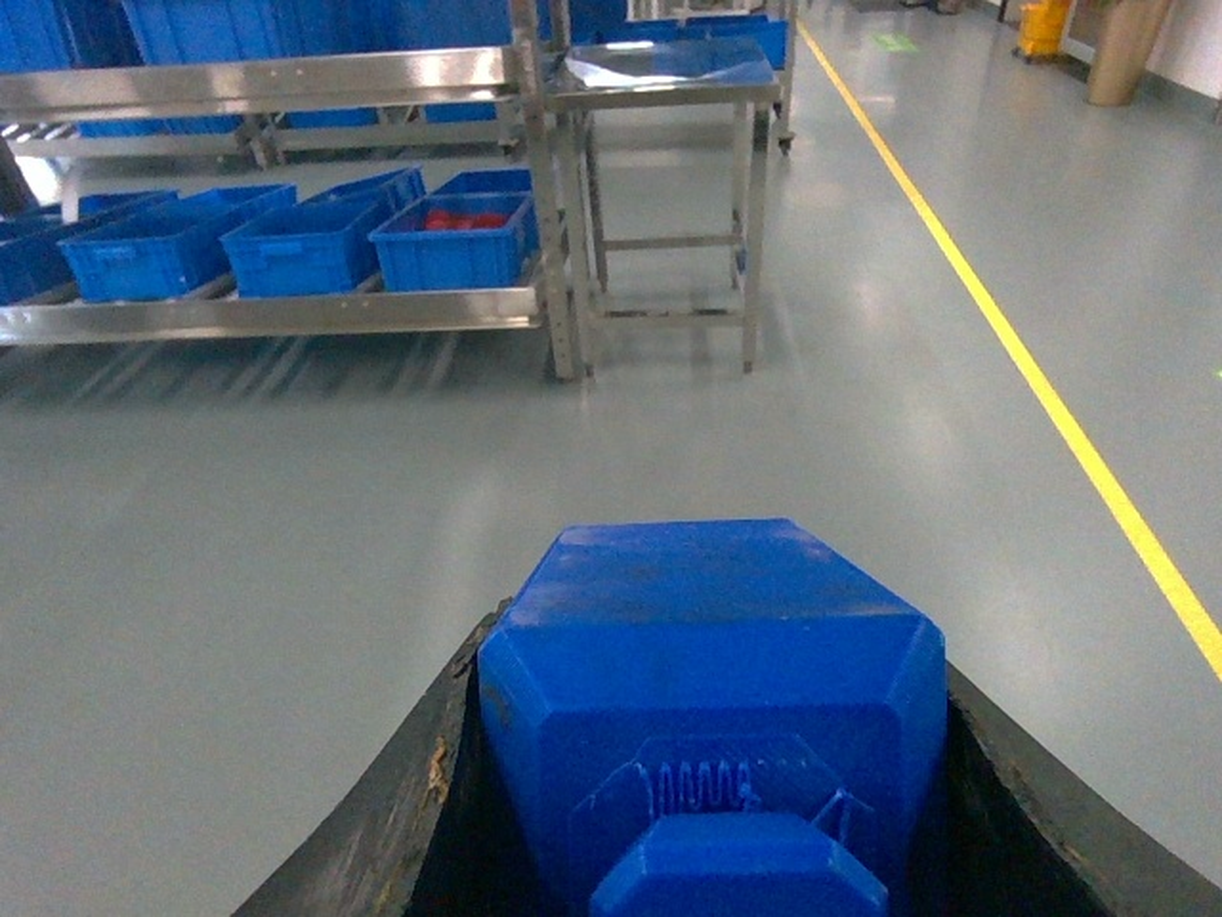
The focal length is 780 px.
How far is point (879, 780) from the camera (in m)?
0.067
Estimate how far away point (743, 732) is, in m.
0.065
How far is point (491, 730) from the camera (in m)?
0.072
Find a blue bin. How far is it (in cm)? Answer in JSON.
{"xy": [697, 669], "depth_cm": 6.8}
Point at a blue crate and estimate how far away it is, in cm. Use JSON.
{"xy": [422, 258], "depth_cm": 188.5}
